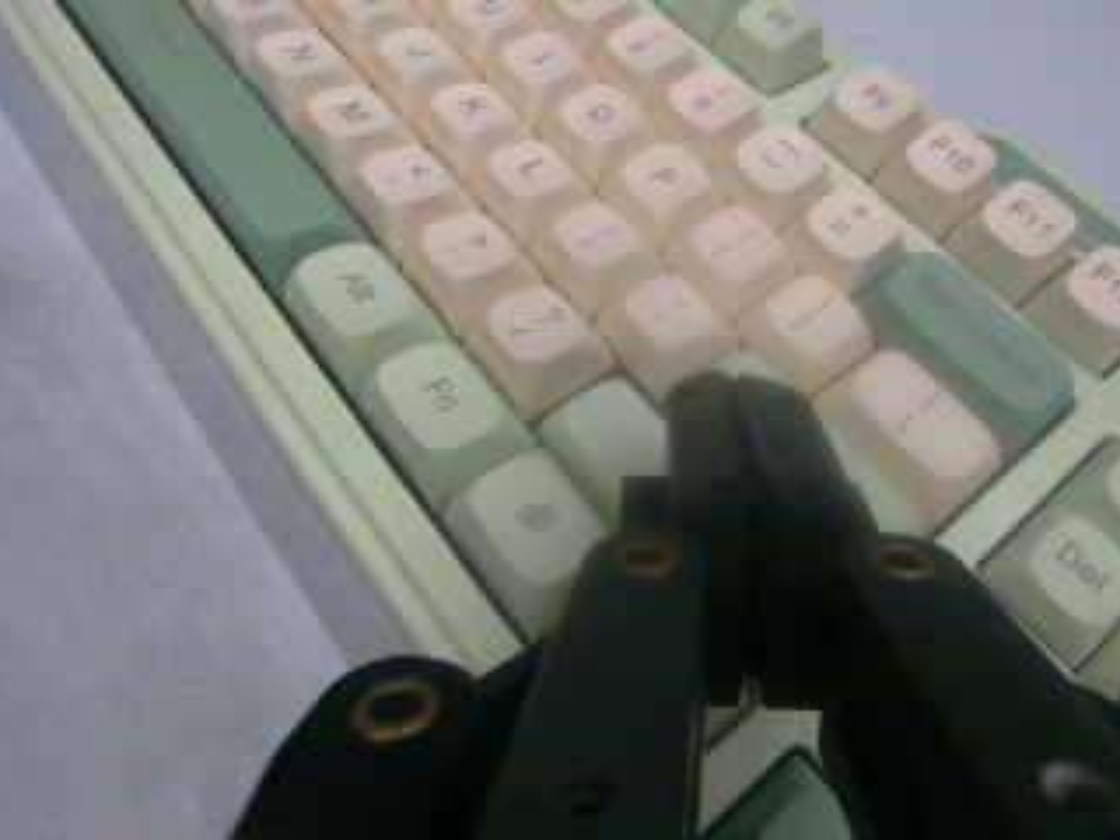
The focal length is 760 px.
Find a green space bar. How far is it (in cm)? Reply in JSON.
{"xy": [285, 218], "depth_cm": 12.0}
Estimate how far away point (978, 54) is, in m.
0.23
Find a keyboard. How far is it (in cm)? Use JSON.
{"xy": [495, 208], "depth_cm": 13.0}
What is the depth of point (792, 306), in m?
0.12
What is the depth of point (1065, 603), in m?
0.10
